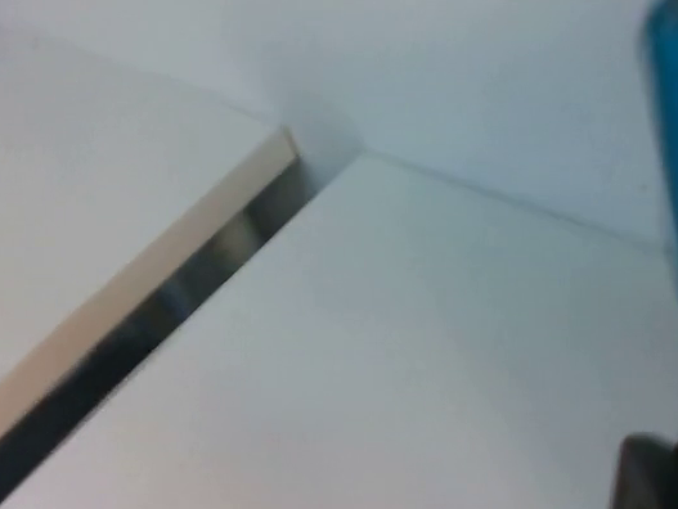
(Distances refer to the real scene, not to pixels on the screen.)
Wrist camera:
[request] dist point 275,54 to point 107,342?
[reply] 230 millimeters
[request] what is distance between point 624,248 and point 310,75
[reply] 230 millimeters
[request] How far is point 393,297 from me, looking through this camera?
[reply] 458 millimeters
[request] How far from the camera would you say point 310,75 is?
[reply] 520 millimeters
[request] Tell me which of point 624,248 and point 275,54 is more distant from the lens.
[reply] Point 275,54
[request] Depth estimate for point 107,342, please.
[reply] 551 millimeters
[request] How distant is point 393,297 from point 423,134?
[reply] 105 millimeters
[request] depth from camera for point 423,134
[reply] 484 millimeters
